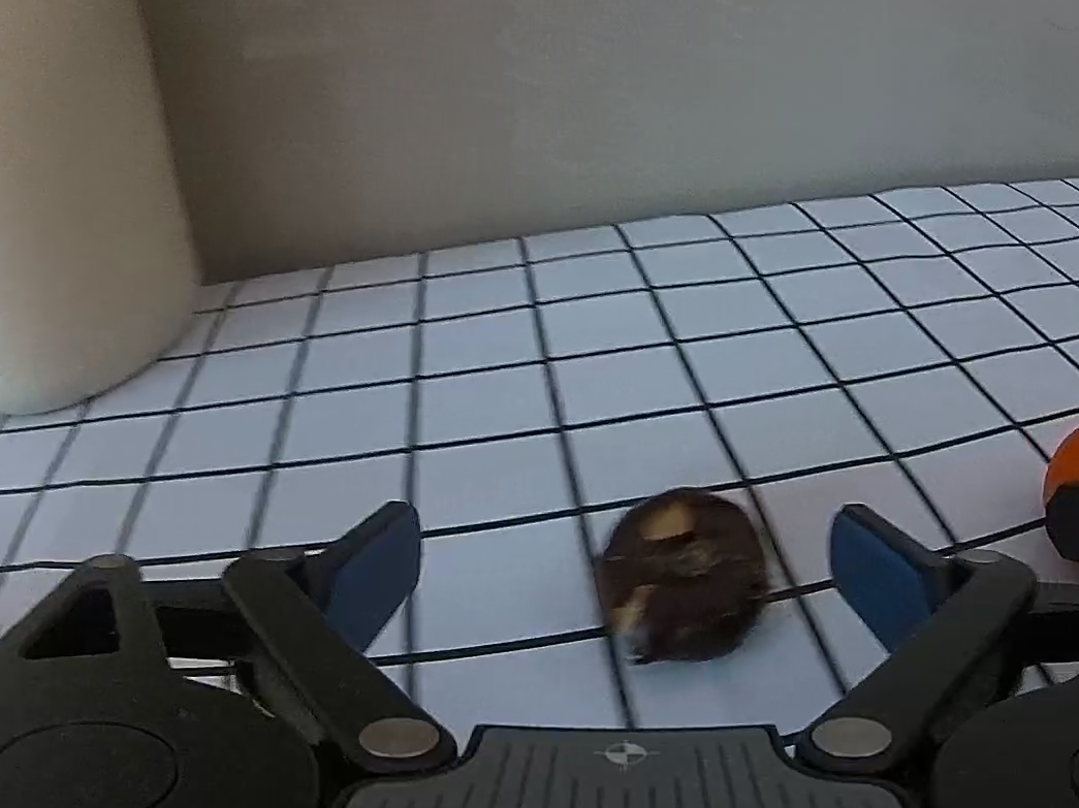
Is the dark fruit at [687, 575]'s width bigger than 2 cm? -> yes
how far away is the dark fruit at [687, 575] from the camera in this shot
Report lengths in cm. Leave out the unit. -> 15.5
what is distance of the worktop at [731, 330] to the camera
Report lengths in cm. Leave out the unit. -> 28.7
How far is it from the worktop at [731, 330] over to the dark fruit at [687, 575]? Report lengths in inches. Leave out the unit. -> 5.6
